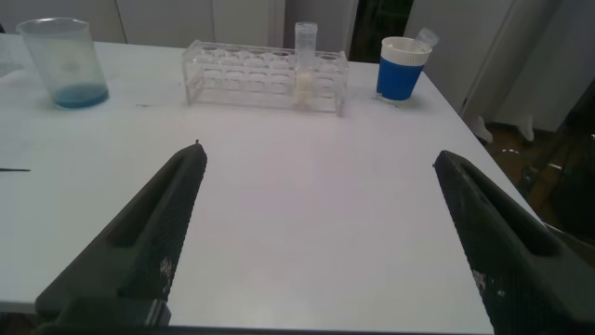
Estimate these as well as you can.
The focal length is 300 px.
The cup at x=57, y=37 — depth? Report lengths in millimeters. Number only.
370
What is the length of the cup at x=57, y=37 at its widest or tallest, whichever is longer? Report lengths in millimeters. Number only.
118
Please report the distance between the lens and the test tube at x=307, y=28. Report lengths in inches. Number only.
15.9
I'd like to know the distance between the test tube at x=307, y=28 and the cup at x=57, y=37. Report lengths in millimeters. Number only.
315
